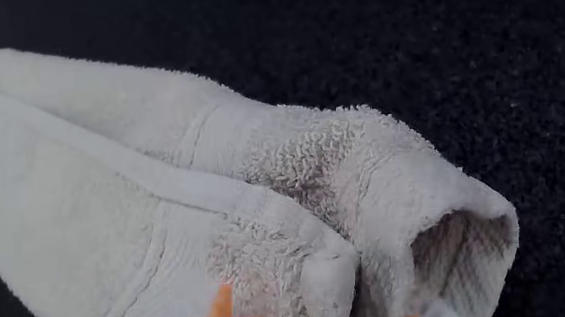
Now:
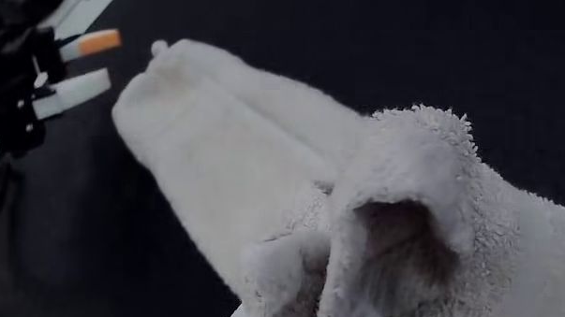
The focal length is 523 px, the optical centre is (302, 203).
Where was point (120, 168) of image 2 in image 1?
out of view
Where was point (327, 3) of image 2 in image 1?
out of view
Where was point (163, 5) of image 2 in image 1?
out of view
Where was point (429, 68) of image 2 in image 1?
out of view
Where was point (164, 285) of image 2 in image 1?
out of view
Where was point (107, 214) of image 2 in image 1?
out of view
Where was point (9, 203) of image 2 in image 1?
out of view
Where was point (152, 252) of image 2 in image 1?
out of view
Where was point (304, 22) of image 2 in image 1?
[17, 9]
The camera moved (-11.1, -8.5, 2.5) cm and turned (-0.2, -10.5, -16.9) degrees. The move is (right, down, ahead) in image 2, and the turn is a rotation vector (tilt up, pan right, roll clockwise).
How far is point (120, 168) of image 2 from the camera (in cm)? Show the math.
Match in image 1: out of view, so can't triangulate
Estimated depth ~ 35.6 cm
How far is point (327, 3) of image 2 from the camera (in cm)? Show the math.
Match in image 1: out of view, so can't triangulate
Estimated depth ~ 32.4 cm
